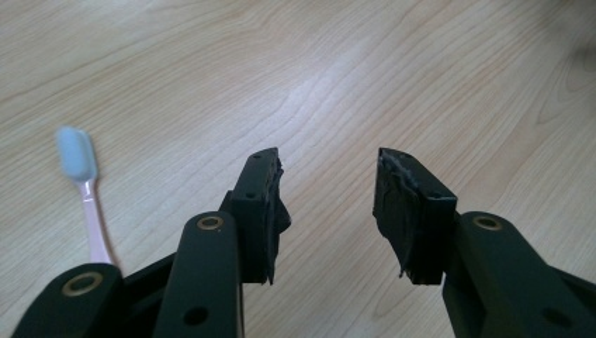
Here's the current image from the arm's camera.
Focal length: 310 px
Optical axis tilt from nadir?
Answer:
18 deg
